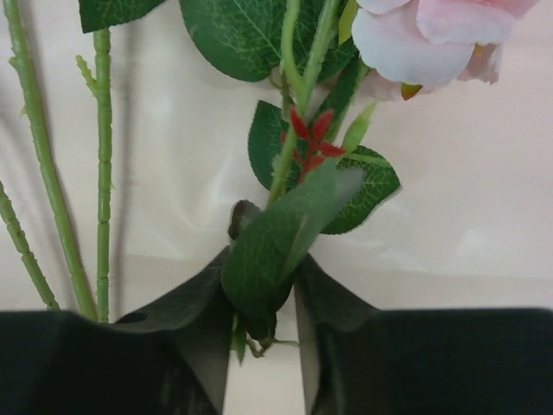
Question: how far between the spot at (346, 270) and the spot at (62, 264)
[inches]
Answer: ~5.4 in

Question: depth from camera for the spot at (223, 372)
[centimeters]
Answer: ~10.2 cm

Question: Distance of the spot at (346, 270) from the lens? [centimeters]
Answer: ~16.5 cm

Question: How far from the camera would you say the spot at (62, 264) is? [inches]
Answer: ~6.3 in

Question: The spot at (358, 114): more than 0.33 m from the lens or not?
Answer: no

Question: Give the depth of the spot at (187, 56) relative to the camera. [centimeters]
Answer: ~13.7 cm

